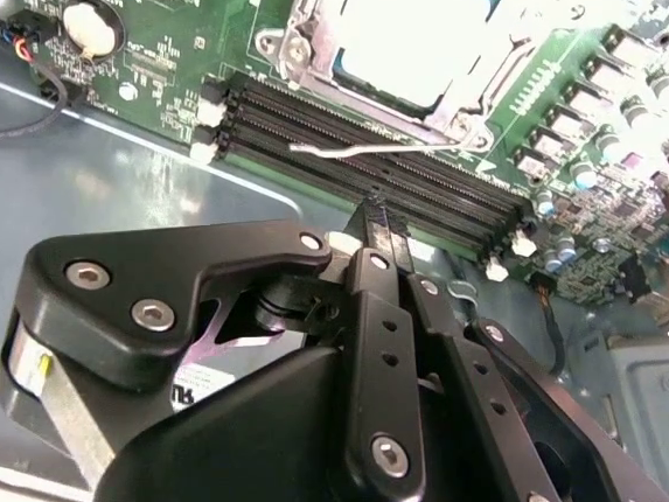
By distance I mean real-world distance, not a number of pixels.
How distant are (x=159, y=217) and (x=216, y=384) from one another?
7.6 centimetres

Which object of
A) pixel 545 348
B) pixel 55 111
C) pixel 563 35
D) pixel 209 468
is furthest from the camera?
pixel 545 348

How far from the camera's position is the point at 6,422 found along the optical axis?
0.127 meters

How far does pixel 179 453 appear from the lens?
0.186 ft

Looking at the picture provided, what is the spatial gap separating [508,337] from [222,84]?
0.453 feet

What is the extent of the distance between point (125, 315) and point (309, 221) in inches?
6.11

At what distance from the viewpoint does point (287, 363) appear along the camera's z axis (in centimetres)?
8.0

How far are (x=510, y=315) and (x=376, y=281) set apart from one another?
146 mm

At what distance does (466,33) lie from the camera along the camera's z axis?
0.158 meters

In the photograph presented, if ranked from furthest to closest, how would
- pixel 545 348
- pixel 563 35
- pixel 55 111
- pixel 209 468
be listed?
pixel 545 348, pixel 55 111, pixel 563 35, pixel 209 468

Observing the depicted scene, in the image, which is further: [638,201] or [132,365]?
[638,201]

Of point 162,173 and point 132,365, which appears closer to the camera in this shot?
point 132,365

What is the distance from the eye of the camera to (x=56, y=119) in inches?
8.01

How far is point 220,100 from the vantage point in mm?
181

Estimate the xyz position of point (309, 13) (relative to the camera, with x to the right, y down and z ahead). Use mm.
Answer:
(-9, -83, 163)

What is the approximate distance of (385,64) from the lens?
169 mm

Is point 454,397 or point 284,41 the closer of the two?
point 454,397

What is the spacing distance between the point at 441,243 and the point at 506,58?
96mm

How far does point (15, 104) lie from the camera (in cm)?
20.0

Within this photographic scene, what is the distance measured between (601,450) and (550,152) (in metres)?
0.129

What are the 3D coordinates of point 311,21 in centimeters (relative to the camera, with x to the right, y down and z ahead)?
(-0.8, -8.1, 16.5)

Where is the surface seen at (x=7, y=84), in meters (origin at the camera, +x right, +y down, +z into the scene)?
(-0.144, -0.073, 0.205)

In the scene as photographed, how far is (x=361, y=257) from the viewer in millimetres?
116
